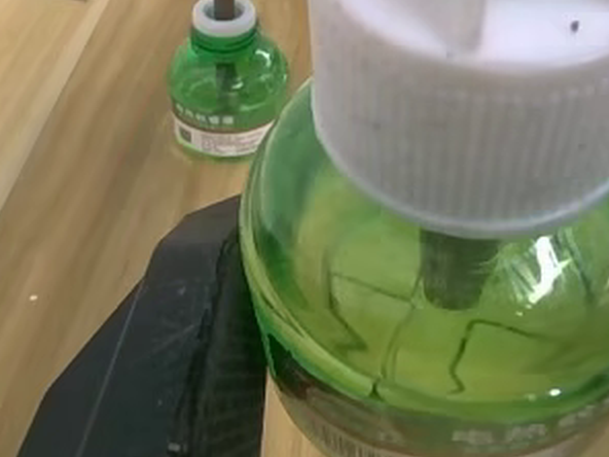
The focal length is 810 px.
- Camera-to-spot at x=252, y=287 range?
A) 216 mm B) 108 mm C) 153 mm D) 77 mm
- D
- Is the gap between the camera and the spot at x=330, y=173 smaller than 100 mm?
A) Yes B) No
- A
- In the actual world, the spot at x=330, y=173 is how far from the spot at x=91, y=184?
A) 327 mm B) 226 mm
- B
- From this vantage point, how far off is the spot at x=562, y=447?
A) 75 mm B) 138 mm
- A
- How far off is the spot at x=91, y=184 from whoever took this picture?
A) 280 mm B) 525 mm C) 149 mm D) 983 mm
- A
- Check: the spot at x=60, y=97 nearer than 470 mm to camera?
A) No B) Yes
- B
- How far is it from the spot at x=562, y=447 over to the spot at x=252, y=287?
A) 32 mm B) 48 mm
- A
